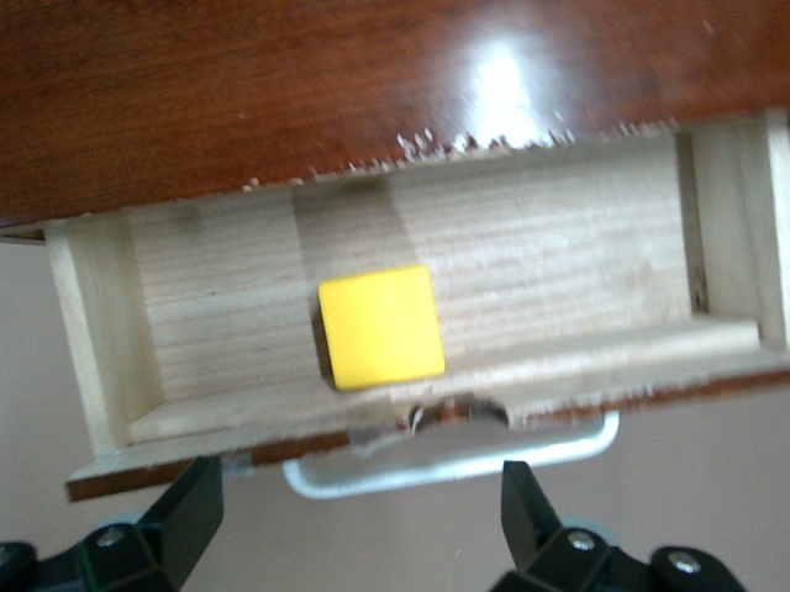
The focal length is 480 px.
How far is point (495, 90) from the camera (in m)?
0.17
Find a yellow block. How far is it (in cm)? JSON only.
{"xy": [379, 313], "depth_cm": 21.0}
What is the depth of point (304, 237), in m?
0.26
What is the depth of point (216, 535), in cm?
38.5
